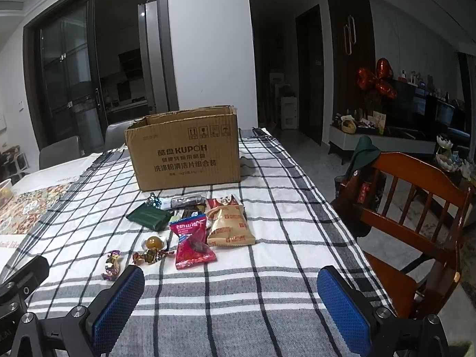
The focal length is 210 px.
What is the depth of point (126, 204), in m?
0.431
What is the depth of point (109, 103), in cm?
323.0
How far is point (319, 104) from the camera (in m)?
2.568
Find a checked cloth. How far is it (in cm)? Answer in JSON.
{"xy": [239, 332], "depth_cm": 19.5}
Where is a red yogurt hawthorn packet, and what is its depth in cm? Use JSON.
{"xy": [193, 250], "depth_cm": 28.5}
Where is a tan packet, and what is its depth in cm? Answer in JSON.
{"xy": [230, 230], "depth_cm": 30.3}
